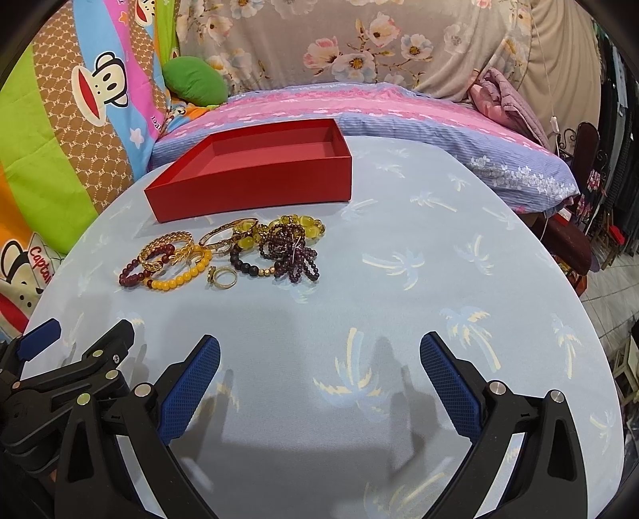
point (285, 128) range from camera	398 millimeters.
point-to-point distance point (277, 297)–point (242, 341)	41 millimeters.
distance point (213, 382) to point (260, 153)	385 millimeters.
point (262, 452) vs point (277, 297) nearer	Point (262, 452).
